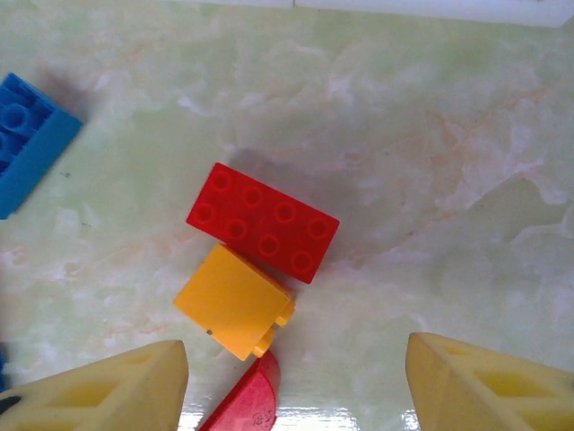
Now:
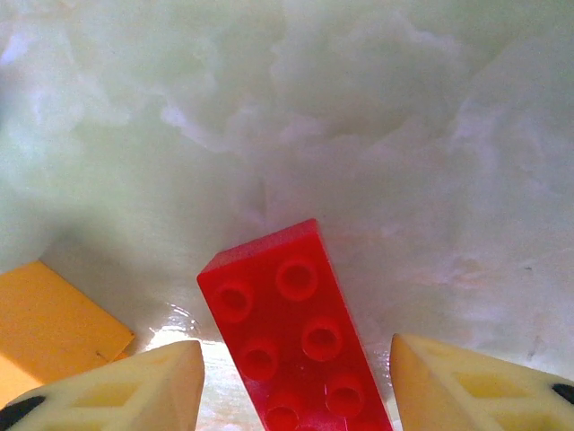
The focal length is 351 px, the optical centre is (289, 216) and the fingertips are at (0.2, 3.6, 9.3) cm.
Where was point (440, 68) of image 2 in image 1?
[316, 61]
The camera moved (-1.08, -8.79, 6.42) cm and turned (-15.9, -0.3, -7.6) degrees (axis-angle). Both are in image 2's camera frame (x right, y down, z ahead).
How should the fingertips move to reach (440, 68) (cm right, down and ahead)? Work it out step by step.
In image 1: (316, 61)
Lens distortion: small
Corrected for the turn = (316, 61) rotated by (15.9, 0.3, 7.6) degrees = (354, -69)
Parallax in y = -69 - 68 = -137 px
Pixels from centre = -69 - 216 = -285 px
Depth = (focal length * move down - pixels from centre * move ahead) / parallax = (351 * (-8.79) - (-285) * 6.42) / (-137) = (-3085.29 - (-1829.7)) / (-137) = -1255.59 / (-137) = 9.2 cm
Right of the camera = (x - centre x) * depth / focal length = (440 - 289) * 9.2 / 351 = 4.0 cm
Down from the camera = (y - centre y) * depth / focal length = (68 - 216) * 9.2 / 351 = -3.9 cm
Offset = (right, down, depth) - fingertips = (4.0, -3.9, 9.2) - (0.2, 3.6, 9.3) = (3.8, -7.5, -0.1) cm
Between the fingers? no
